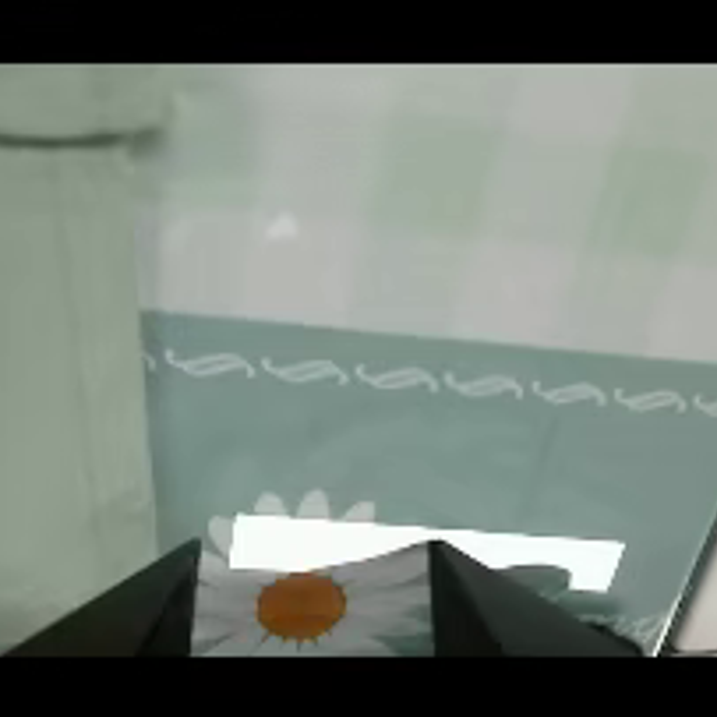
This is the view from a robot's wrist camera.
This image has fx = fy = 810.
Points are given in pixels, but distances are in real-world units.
- point 637,210 to point 390,309 straight line: 3.8 in.
- distance camera to point 203,566: 13.1 in.
- point 619,330 distance to camera: 12.8 in.
